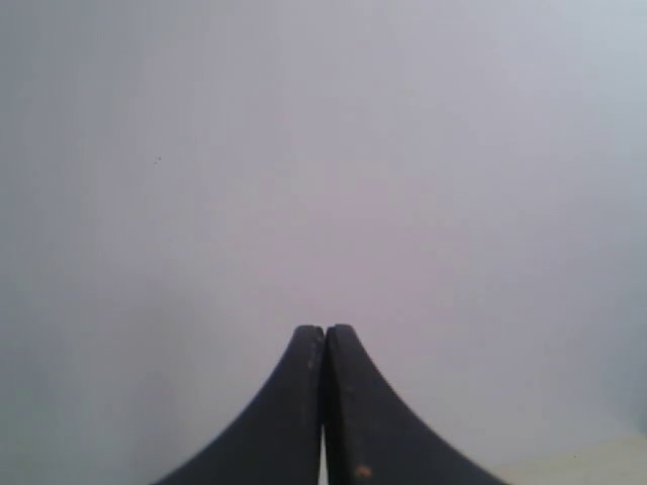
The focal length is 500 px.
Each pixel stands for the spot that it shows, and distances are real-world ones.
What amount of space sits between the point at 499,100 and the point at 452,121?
0.201ft

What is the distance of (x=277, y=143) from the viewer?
1.963ft

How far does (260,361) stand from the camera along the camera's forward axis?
2.152 feet

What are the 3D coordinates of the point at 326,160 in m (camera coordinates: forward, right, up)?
(0.605, 0.005, 0.076)

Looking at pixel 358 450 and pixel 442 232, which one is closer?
pixel 358 450

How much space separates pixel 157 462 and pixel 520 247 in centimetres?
55.7

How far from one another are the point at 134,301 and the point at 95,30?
0.321m

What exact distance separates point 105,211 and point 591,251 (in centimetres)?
61.2

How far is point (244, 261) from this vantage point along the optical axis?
2.053 ft

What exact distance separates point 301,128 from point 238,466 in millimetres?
551

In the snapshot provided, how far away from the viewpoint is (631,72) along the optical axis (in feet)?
1.975

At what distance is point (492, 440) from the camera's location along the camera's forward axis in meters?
0.695

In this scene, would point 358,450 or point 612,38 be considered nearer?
point 358,450

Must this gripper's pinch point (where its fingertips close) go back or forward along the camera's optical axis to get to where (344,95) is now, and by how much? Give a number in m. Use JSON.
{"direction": "forward", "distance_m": 0.470}

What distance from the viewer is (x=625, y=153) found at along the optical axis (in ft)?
2.042

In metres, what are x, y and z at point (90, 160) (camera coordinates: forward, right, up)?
(0.592, -0.273, 0.073)

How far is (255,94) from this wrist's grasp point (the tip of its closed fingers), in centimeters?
50.6

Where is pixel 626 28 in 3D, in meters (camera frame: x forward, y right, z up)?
(0.591, 0.358, 0.228)

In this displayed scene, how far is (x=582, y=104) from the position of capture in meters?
0.608

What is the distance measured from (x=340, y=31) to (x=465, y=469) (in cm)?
56.9

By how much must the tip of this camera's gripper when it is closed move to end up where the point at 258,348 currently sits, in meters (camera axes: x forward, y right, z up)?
(0.531, -0.085, -0.131)

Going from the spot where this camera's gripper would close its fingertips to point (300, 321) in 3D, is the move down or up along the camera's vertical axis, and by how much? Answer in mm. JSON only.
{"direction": "down", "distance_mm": 96}

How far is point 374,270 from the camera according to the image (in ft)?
2.091

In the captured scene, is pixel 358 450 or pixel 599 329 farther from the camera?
pixel 599 329

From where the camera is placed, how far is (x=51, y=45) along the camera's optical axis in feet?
1.847
